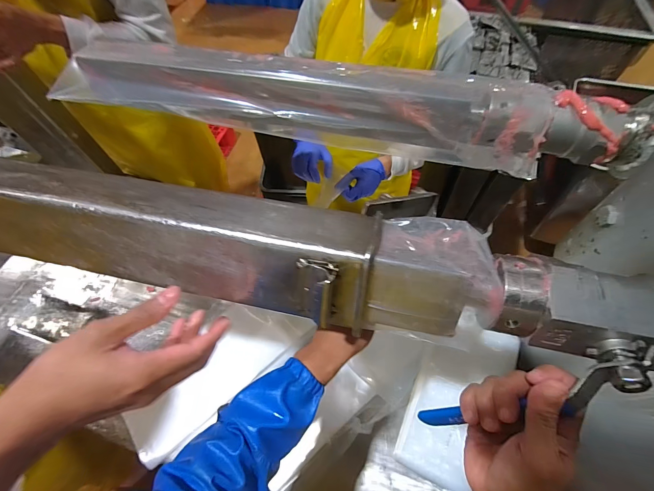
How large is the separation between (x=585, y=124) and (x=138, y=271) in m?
0.572

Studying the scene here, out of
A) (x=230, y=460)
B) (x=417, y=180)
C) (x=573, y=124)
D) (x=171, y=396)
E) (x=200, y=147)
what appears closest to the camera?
(x=230, y=460)

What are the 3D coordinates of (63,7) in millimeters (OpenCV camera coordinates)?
(-548, -496, 648)

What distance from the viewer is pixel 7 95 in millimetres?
632

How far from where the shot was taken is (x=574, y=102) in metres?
0.403

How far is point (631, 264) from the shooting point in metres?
0.350

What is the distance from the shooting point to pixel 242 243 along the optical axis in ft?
0.958

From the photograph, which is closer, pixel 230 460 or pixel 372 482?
pixel 230 460

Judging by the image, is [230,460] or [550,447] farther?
[230,460]

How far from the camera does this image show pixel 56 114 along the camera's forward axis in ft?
2.400

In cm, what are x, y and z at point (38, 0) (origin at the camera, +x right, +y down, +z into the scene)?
(-59.0, -50.2, 63.7)

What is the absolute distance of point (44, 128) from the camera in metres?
0.713

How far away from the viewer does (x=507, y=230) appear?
1.869 m

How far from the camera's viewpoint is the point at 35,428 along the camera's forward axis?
0.734ft

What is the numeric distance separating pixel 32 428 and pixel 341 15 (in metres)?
0.822

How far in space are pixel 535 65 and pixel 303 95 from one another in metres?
1.408

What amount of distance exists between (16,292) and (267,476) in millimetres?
953

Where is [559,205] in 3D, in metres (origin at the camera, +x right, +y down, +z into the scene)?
(0.985, -0.168, 1.321)

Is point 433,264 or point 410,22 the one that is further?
point 410,22

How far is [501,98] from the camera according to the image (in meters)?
0.416

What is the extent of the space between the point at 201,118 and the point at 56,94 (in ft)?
0.757

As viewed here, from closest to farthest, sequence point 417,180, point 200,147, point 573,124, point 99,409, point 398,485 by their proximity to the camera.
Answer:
point 99,409 < point 573,124 < point 398,485 < point 200,147 < point 417,180

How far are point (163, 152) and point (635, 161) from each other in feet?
3.603
